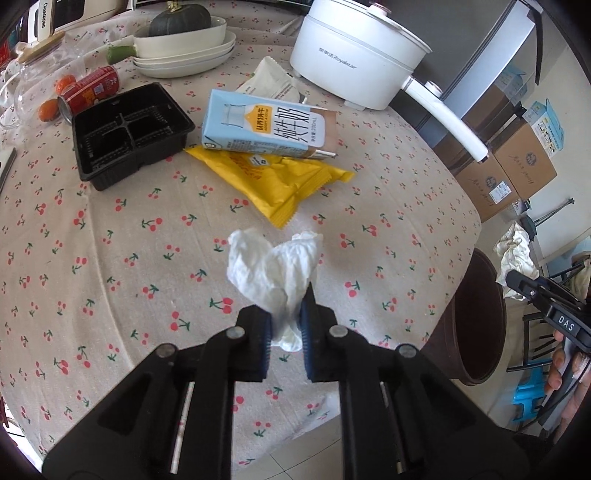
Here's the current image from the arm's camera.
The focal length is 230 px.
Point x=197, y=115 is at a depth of 0.232 metres.
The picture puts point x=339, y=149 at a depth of 0.262 metres.
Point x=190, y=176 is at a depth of 0.193 metres.
